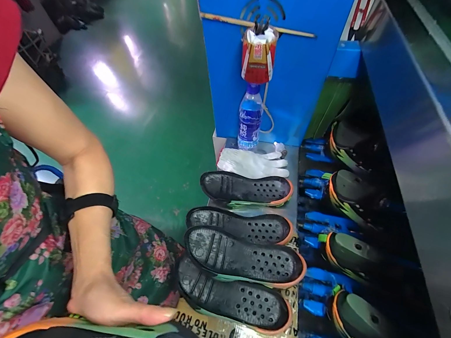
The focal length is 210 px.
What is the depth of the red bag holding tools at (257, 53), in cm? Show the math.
Edges: (266, 20), (256, 84)
Actual size ≈ 13.2 cm
Size in the image = sqrt((266 - 256)^2 + (84 - 20)^2) = 65 px
Distance from the camera = focal length * actual size / size in the image = 210 * 13.2 / 65 = 42.6 cm
